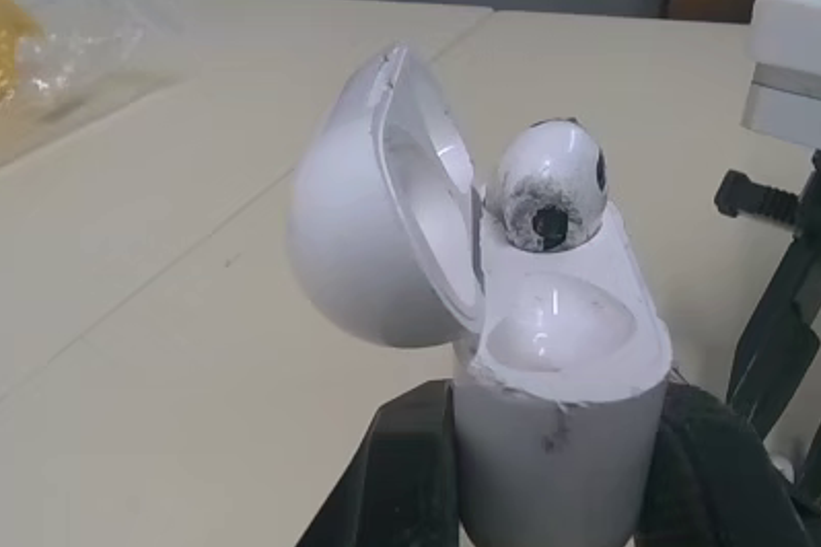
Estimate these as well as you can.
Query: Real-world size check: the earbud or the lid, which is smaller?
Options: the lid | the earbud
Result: the earbud
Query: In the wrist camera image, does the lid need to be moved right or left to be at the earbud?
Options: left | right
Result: right
